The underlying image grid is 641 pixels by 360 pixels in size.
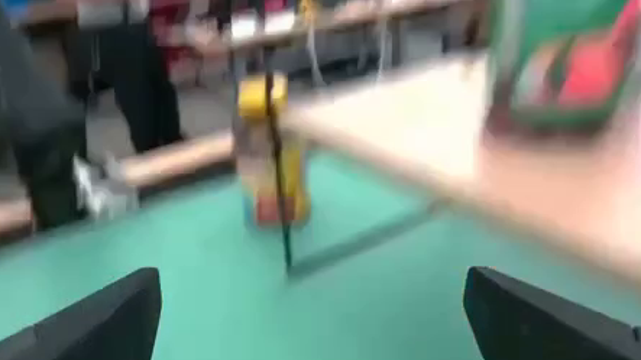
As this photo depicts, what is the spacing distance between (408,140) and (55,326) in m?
0.22

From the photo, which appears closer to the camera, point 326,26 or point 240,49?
point 240,49

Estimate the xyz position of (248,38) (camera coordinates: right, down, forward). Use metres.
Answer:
(-0.353, -0.682, 2.258)

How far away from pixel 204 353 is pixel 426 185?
20.3 cm

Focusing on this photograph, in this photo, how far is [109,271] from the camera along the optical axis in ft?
1.35

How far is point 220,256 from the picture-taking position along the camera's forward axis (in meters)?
0.43

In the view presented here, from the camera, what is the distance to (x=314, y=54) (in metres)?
3.08

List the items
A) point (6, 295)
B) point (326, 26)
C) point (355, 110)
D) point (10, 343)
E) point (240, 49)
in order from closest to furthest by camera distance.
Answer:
point (10, 343), point (355, 110), point (6, 295), point (240, 49), point (326, 26)

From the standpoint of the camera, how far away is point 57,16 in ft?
9.68

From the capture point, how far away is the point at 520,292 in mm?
91

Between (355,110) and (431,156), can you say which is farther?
(355,110)

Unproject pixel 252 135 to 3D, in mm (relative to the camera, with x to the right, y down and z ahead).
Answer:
(-64, -42, 434)

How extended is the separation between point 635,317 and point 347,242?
218 mm

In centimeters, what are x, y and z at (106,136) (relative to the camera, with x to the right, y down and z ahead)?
(-150.7, -30.8, 314.7)

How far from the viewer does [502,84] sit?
0.24m

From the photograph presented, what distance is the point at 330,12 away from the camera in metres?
2.76

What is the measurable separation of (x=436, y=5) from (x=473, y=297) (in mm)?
3031

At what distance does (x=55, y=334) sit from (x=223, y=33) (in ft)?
7.87

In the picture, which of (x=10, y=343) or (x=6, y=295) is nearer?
(x=10, y=343)

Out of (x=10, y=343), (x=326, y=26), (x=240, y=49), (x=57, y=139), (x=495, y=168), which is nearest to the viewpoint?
(x=10, y=343)

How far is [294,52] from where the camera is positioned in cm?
318.8

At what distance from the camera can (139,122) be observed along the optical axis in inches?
92.00

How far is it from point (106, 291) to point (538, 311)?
7.9 cm
